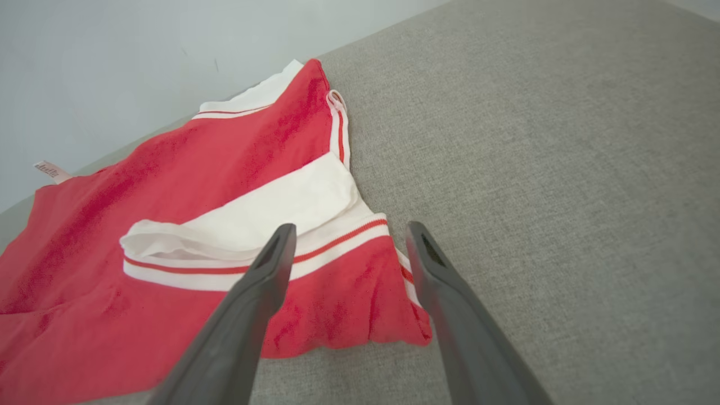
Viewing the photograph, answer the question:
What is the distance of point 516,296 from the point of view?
119 millimetres

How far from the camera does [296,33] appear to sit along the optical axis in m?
0.441

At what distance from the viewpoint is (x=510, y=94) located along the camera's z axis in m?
0.180

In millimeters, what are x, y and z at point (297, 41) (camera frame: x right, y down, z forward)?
(-104, -299, 449)

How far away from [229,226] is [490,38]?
0.821 feet

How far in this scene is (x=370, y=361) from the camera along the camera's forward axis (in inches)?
4.84

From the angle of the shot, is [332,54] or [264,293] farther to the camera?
[332,54]

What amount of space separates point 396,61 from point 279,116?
12.0cm

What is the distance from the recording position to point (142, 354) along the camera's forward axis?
0.148 m

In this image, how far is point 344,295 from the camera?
0.428 feet

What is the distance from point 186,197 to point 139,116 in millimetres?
451

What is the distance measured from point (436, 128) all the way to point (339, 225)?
0.094 metres

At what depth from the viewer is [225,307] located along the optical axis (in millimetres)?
73

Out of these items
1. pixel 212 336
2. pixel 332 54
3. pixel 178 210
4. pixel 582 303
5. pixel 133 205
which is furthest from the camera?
pixel 332 54

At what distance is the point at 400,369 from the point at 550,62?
0.720 ft

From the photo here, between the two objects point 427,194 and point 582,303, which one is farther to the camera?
point 427,194

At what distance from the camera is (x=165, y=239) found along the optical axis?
14.6 centimetres

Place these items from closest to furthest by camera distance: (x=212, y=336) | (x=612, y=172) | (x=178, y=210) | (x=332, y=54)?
(x=212, y=336)
(x=612, y=172)
(x=178, y=210)
(x=332, y=54)

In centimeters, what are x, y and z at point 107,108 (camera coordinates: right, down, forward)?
(-46.2, -21.0, 48.6)

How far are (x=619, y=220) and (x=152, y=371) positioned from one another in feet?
0.794

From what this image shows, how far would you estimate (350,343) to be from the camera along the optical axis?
127mm

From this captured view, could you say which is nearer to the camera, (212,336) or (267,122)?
(212,336)

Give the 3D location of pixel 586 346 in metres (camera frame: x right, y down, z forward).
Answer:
(0.088, 0.048, 0.104)
